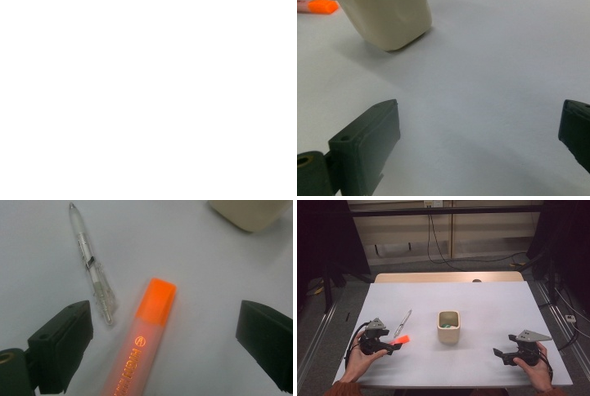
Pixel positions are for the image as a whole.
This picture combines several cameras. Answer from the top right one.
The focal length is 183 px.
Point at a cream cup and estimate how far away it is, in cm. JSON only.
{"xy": [388, 19], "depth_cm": 19.0}
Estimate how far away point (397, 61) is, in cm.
21.1
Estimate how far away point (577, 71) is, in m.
0.17
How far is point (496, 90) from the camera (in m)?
0.17
